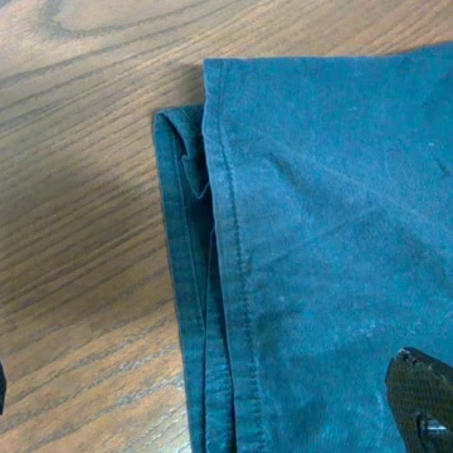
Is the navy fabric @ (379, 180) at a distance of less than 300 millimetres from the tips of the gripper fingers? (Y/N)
Y
